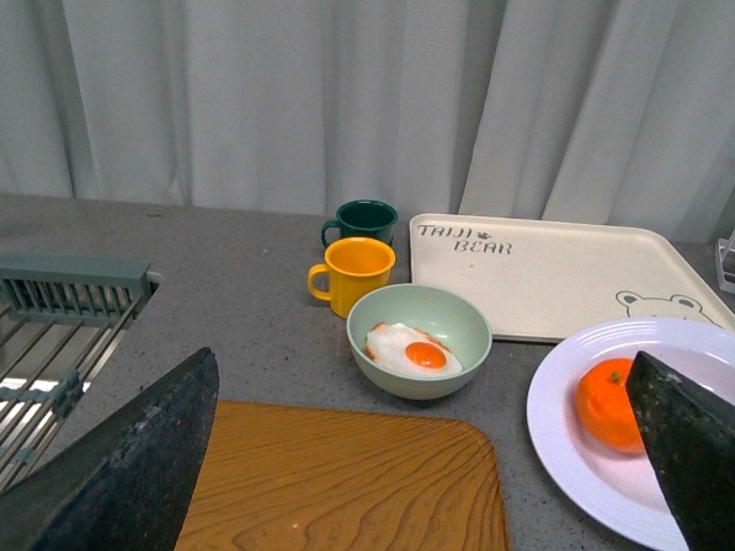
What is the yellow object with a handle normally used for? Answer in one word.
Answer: Drinking
For this photo, is the sink rack located at (54, 331) or the wooden board located at (339, 483) closer to the camera?
Answer: Should be the wooden board.
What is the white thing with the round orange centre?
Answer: A fried egg
Could you tell me how far apart the sink rack located at (54, 331) and the wooden board located at (339, 483) really are? No need to be exact.
Answer: roughly 452 mm
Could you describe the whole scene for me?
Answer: A dark grey countertop holds two mugs, a green bowl with a fried egg in it, a cream tray with a bear drawing, and a plate with an orange fruit on it. A brown wooden board lies in front, and a rack with metal bars is on the left. Light grey curtains hang behind everything, and two dark gripper fingers show at the bottom corners.
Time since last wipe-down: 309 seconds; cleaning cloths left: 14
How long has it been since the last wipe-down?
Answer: It has been 309 seconds since the last wipe-down.
Less than 1000 mm between the lens and the orange located at (607, 402)? (Y/N)
Answer: Y
